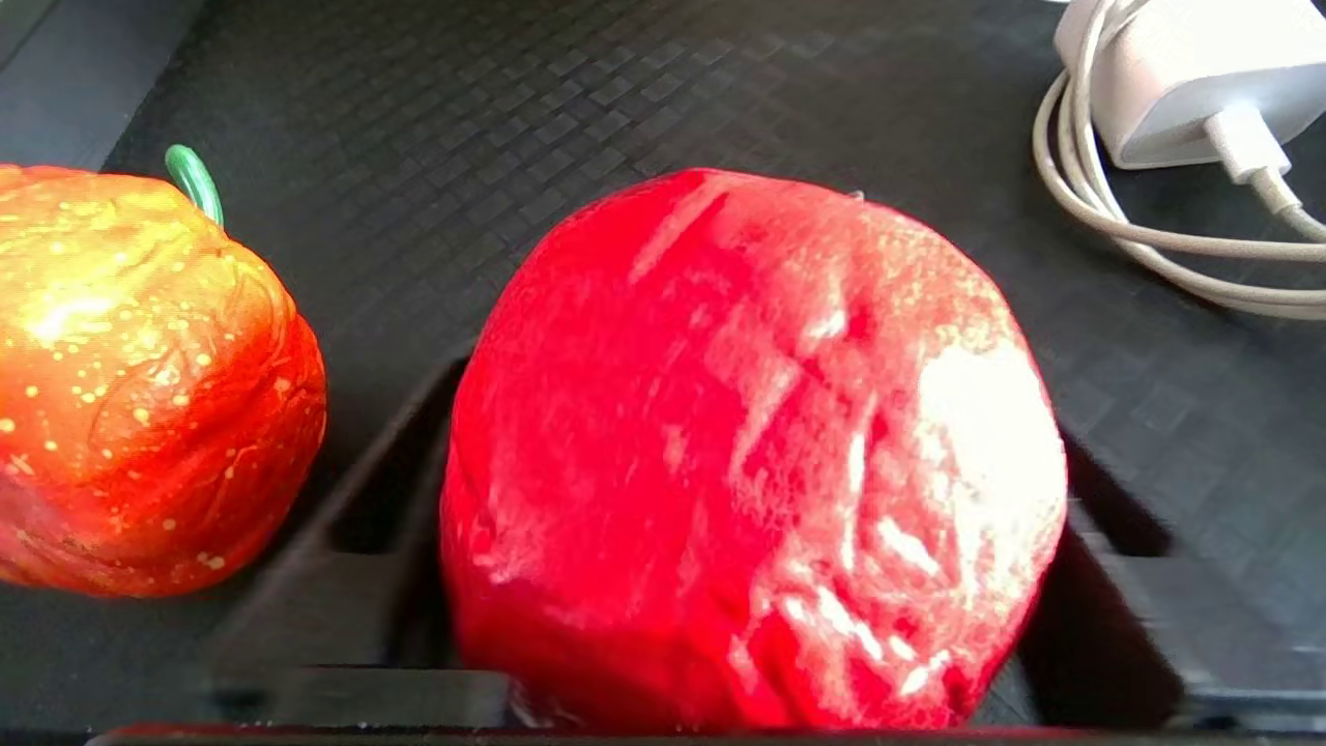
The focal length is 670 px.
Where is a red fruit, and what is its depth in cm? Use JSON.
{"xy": [163, 384], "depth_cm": 10.2}
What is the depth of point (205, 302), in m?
0.110
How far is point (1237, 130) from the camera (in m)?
0.138
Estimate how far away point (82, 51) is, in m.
0.224
